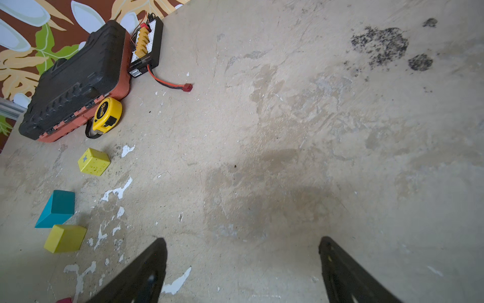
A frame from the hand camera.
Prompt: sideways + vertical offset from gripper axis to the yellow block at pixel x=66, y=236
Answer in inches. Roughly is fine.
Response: 10 to the left / 5 down

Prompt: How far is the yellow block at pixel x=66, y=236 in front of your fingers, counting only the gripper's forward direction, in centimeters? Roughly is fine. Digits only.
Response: 11

